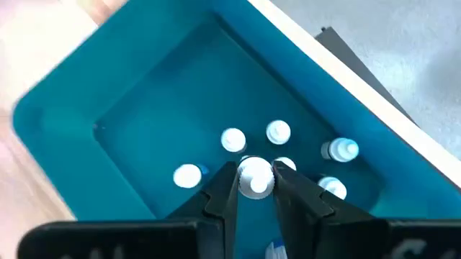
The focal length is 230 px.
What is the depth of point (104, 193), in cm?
19.0
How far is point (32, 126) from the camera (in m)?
0.179
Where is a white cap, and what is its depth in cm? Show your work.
Location: (277, 129)
Opposite edges: (266, 132), (290, 132)
Apparent size = 290 − 266 = 24 px
Physical size ≈ 1.8 cm
Distance = focal length × physical size ÷ apparent size = 230 × 1.8 ÷ 24 = 17.2 cm
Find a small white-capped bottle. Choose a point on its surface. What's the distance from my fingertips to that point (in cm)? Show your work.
Where the fingertips would meet: at (256, 170), depth ≈ 10.9 cm
Small white-capped bottle: at (340, 150), depth ≈ 16.2 cm
Forward = object depth − fingertip depth = 16.2 − 10.9 = 5.3 cm
Right of the fingertips ≈ 6.3 cm
Down from the fingertips ≈ -0.5 cm
Distance = √(forward² + right² + down²) = √(5.3² + 6.3² + (-0.5)²) = 8.2 cm
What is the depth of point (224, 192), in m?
0.074
